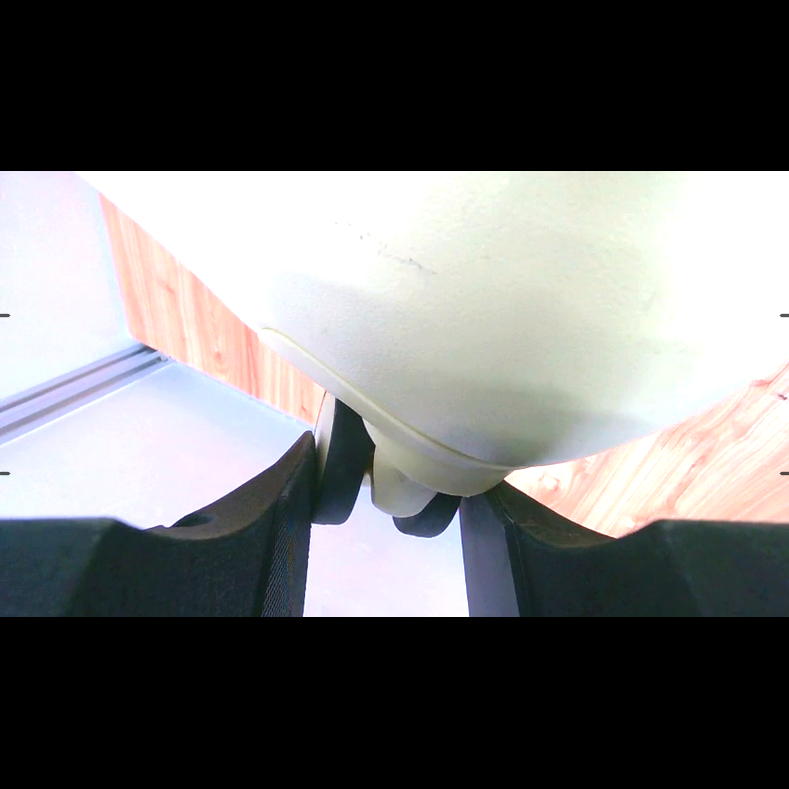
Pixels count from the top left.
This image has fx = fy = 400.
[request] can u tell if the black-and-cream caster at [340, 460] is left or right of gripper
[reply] left
